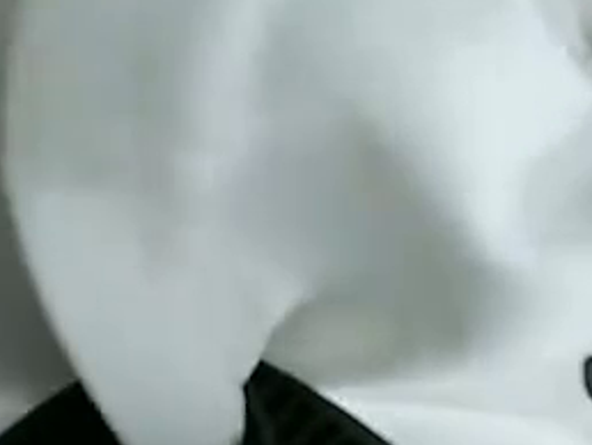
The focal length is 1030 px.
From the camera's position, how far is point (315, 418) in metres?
0.137

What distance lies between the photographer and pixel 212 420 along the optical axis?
14.6cm

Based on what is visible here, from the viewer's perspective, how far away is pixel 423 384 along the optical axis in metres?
0.167

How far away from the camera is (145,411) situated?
14.2 centimetres

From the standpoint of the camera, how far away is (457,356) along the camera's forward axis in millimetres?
164

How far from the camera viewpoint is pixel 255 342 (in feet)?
0.509

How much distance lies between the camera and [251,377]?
0.150 metres

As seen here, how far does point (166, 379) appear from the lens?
14.4 centimetres

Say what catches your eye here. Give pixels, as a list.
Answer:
- white shirt [432, 138]
